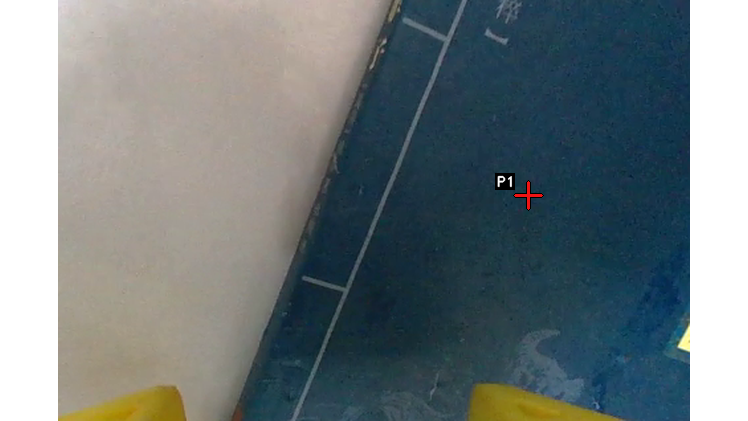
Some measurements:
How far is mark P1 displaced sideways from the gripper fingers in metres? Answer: Right by 0.037 metres.
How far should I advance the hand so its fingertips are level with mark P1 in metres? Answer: 0.019 metres.
